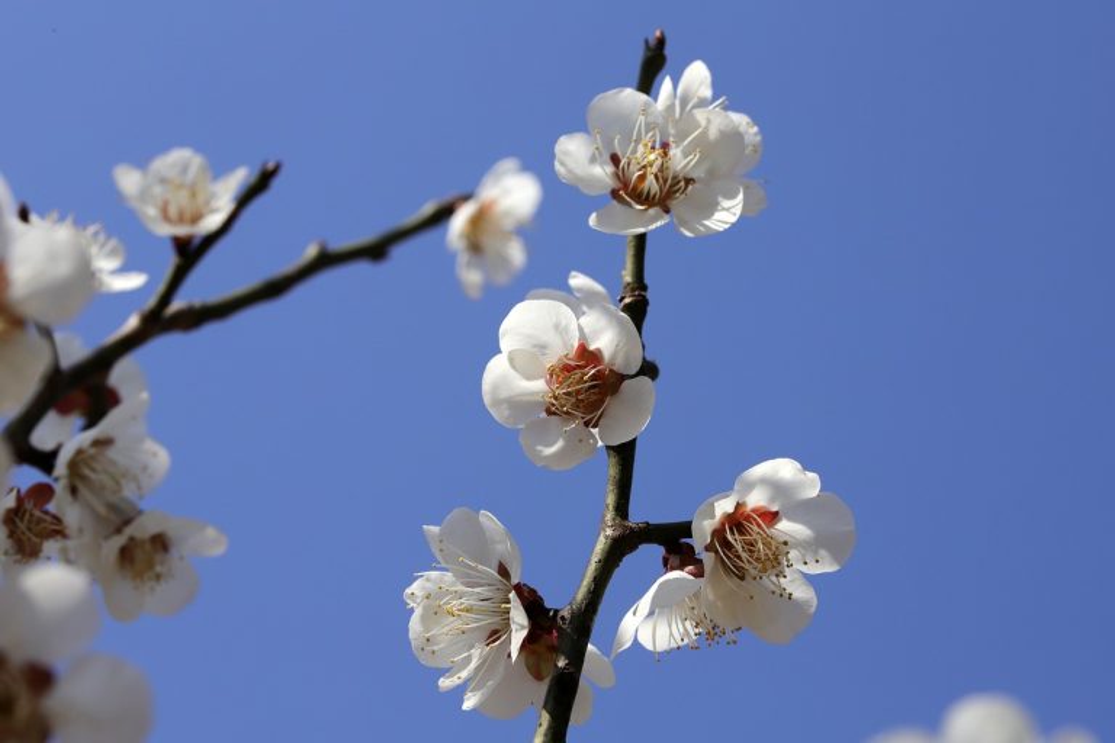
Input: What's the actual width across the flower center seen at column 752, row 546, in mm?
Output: 10 millimetres.
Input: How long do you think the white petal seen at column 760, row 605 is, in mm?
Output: 16 millimetres.
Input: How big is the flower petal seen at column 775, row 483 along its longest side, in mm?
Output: 13 millimetres.
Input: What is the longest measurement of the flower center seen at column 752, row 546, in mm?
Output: 15 millimetres.
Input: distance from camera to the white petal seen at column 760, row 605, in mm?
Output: 273 millimetres.
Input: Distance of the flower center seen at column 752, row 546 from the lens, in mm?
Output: 273 millimetres.
